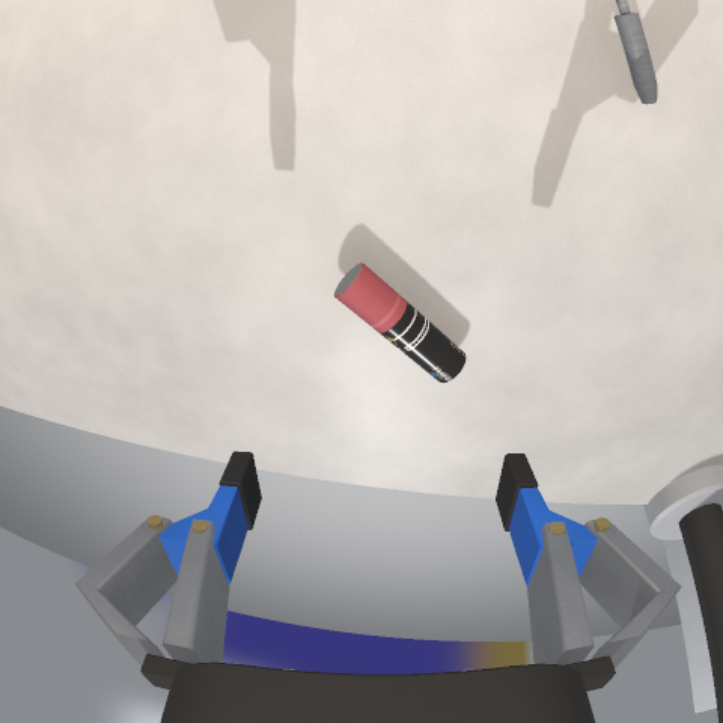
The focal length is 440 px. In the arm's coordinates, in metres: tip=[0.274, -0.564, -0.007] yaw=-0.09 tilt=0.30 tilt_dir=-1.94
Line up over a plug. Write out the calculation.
Plug: pixel (636, 53)
Spot straight below the gripper: (393, 339)
Gap right in the picture: about 0.079 m
Gap up in the picture: about 0.140 m
Picture right, in the arm's axes = (cos(yaw), sin(yaw)) = (cos(-0.09), sin(-0.09)) = (0.996, -0.090)
Picture up, in the arm's axes = (-sin(yaw), cos(yaw)) = (0.090, 0.996)
Move = gap right * picture right + gap up * picture up = 0.079 * (0.996, -0.090) + 0.140 * (0.090, 0.996) = (0.091, 0.132) m
Goal = tip + move = (0.274, -0.564) + (0.091, 0.132) = (0.365, -0.432) m
Distance to move = sqrt(0.091^2 + 0.132^2) = 0.160 m
Lined up already (within 0.02 m)? 0.160 >= 0.02, so no
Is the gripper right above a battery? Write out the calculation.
Battery: pixel (399, 323)
Spot straight below the gripper: (393, 339)
Gap right in the picture: about 0.003 m
Gap up in the picture: about 0.022 m
Picture right, in the arm's axes = (cos(yaw), sin(yaw)) = (cos(-0.09), sin(-0.09)) = (0.996, -0.090)
Picture up, in the arm's axes = (-sin(yaw), cos(yaw)) = (0.090, 0.996)
Move = gap right * picture right + gap up * picture up = 0.003 * (0.996, -0.090) + 0.022 * (0.090, 0.996) = (0.005, 0.022) m
Goal = tip + move = (0.274, -0.564) + (0.005, 0.022) = (0.279, -0.542) m
Distance to move = sqrt(0.005^2 + 0.022^2) = 0.023 m
Lined up (within 0.02 m)? 0.023 >= 0.02, so no
